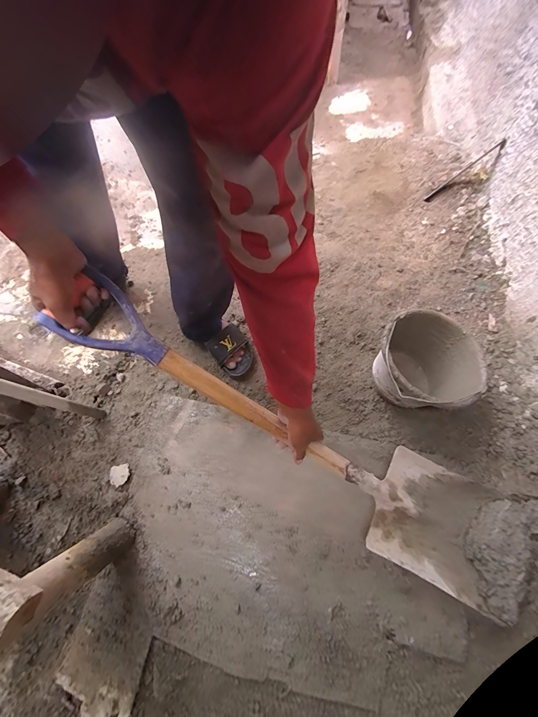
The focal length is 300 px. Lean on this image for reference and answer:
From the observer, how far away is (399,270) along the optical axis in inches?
37.63

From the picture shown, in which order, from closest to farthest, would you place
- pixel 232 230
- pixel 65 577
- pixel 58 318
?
1. pixel 232 230
2. pixel 58 318
3. pixel 65 577

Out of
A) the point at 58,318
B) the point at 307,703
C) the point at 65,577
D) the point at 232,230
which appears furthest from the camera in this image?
the point at 307,703

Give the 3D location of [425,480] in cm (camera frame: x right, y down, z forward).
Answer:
(35.6, 27.9, 67.9)

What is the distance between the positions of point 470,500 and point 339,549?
31.1 centimetres

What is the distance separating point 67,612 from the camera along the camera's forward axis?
2.040ft

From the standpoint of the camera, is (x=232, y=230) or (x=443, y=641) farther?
(x=443, y=641)

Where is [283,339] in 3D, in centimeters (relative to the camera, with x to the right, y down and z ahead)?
(1.8, -2.2, 35.5)

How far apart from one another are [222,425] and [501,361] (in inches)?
28.71

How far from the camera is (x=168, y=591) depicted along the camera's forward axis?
61.8 centimetres

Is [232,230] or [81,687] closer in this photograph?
[232,230]

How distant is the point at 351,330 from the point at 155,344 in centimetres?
59.1

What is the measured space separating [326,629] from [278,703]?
0.478 feet

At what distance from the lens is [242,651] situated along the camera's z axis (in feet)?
1.888

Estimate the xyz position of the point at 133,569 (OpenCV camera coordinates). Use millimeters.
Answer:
(-290, 453, 639)

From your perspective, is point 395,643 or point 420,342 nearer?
point 395,643

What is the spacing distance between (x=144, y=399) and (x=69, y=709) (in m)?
0.610

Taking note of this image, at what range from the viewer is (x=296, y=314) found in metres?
0.334

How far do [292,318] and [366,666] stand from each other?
68.0cm

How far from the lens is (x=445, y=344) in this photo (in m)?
0.737

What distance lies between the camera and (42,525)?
688 mm

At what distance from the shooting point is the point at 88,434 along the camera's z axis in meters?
0.774

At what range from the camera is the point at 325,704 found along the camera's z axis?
54.7 cm
